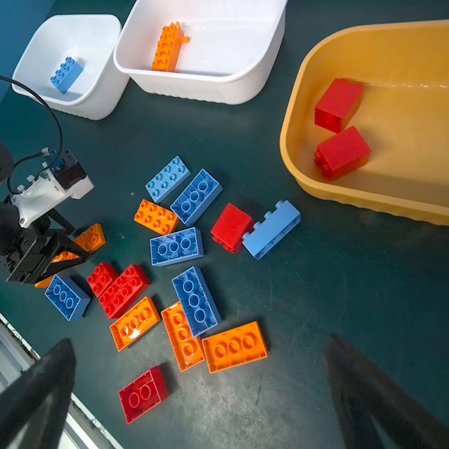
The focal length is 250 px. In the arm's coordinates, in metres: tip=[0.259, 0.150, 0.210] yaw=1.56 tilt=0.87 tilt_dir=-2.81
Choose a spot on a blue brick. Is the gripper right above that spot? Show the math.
Blue brick: pixel (280, 220)
Going straight down, the gripper lands at: (259, 328)
Error right in the image ≈ 0.033 m
Error up in the image ≈ 0.100 m
Image right, in the arm's axes = (cos(yaw), sin(yaw)) = (cos(1.56), sin(1.56)) = (0.011, 1.000)
Image up, in the arm's axes = (-sin(yaw), cos(yaw)) = (-1.000, 0.011)
Move = error right × image right + error up × image up = 0.033 × (0.011, 1.000) + 0.100 × (-1.000, 0.011) = (-0.100, 0.034) m
Target = tip + move = (0.259, 0.150) + (-0.100, 0.034) = (0.159, 0.184) m
Length of the move = √((-0.100)² + 0.034²) = 0.106 m
Lined up (within 0.02 m)? 0.106 ≥ 0.02, so no
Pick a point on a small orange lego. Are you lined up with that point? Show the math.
Small orange lego: pixel (171, 41)
Going straight down, the gripper lands at: (259, 328)
Error right in the image ≈ -0.105 m
Error up in the image ≈ 0.400 m
Image right, in the arm's axes = (cos(yaw), sin(yaw)) = (cos(1.56), sin(1.56)) = (0.011, 1.000)
Image up, in the arm's axes = (-sin(yaw), cos(yaw)) = (-1.000, 0.011)
Move = error right × image right + error up × image up = -0.105 × (0.011, 1.000) + 0.400 × (-1.000, 0.011) = (-0.401, -0.101) m
Target = tip + move = (0.259, 0.150) + (-0.401, -0.101) = (-0.142, 0.049) m
Length of the move = √((-0.401)² + (-0.101)²) = 0.414 m
Lined up (within 0.02 m)? 0.414 ≥ 0.02, so no
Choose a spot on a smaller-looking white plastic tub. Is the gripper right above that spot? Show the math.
Smaller-looking white plastic tub: pixel (235, 30)
Going straight down, the gripper lands at: (259, 328)
Error right in the image ≈ -0.004 m
Error up in the image ≈ 0.402 m
Image right, in the arm's axes = (cos(yaw), sin(yaw)) = (cos(1.56), sin(1.56)) = (0.011, 1.000)
Image up, in the arm's axes = (-sin(yaw), cos(yaw)) = (-1.000, 0.011)
Move = error right × image right + error up × image up = -0.004 × (0.011, 1.000) + 0.402 × (-1.000, 0.011) = (-0.402, 0.000) m
Target = tip + move = (0.259, 0.150) + (-0.402, 0.000) = (-0.143, 0.150) m
Length of the move = √((-0.402)² + 0.000²) = 0.402 m
Lined up (within 0.02 m)? 0.402 ≥ 0.02, so no
